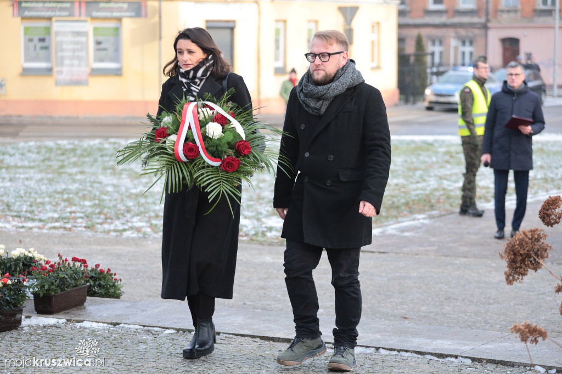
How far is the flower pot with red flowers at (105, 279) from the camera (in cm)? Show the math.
Opposite edges: (88, 281), (121, 281)
Real size ~ 24.5 cm
Size in the image = 121 - 88 = 33 px
Focal length ~ 1440 px
Depth = focal length * real size / size in the image = 1440 * 24.5 / 33 = 1069.1 cm
